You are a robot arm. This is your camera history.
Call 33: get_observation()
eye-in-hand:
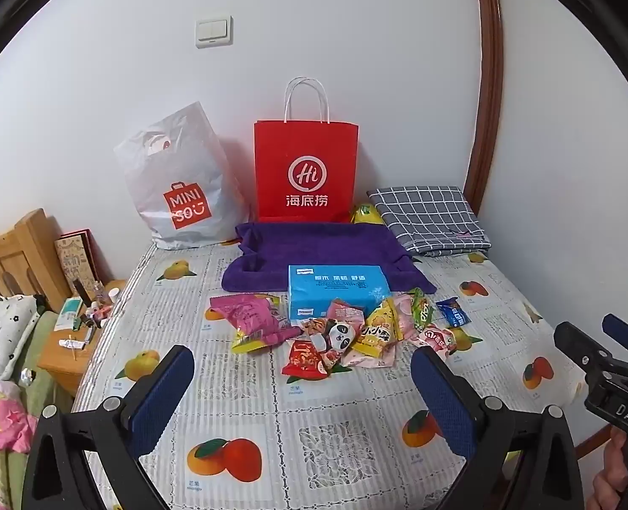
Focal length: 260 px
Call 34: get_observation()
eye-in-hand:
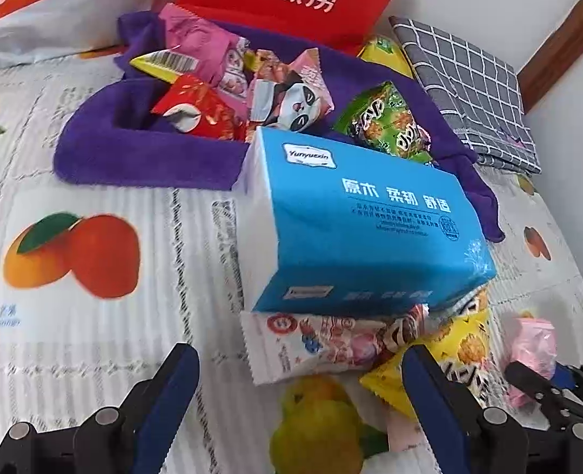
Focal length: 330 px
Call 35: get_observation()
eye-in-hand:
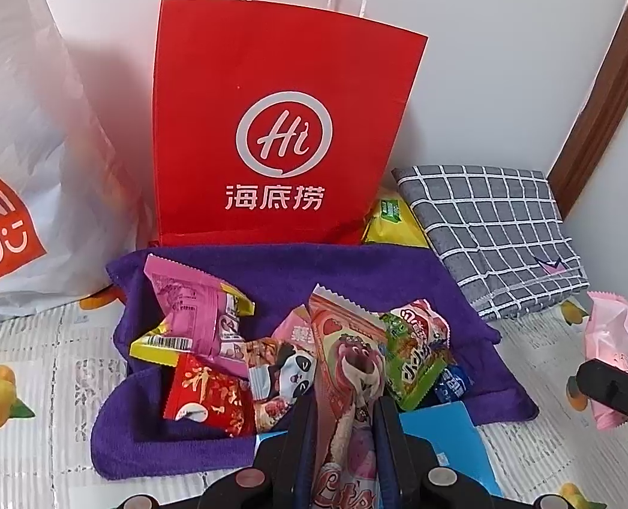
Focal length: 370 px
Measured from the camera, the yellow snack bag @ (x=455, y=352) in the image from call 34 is 5.7 inches away.
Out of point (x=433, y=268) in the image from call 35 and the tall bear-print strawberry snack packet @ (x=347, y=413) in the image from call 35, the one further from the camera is point (x=433, y=268) in the image from call 35.
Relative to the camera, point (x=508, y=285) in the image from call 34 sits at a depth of 10.9 inches.
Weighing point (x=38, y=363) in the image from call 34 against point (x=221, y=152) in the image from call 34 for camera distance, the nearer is point (x=38, y=363) in the image from call 34.
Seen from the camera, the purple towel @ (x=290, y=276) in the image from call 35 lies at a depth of 15.1 inches.
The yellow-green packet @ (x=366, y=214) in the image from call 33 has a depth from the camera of 25.8 inches.
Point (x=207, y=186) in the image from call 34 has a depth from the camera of 8.0 inches.
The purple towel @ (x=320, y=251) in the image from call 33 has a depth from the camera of 22.4 inches.
